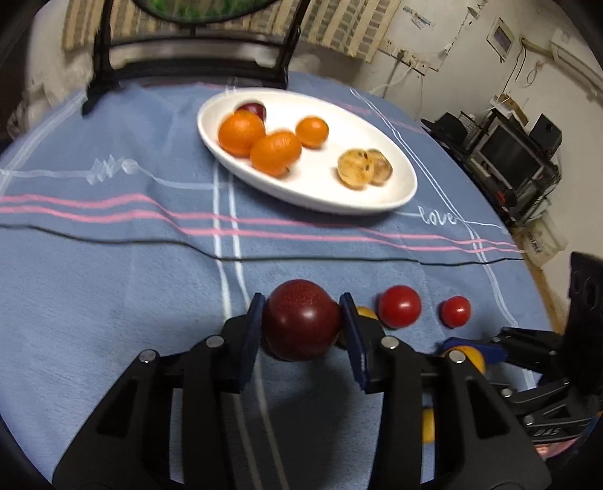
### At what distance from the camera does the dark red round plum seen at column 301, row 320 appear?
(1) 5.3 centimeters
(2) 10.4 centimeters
2

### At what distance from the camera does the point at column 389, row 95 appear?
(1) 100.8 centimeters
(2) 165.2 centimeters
1

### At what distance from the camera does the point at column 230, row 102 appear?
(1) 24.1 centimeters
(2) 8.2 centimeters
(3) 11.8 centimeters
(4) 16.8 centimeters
1

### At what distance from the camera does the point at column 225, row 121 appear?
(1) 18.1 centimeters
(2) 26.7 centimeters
1

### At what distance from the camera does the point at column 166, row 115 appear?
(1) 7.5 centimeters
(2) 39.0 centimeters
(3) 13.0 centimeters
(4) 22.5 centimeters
4

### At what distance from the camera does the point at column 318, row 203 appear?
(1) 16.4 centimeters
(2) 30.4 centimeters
1

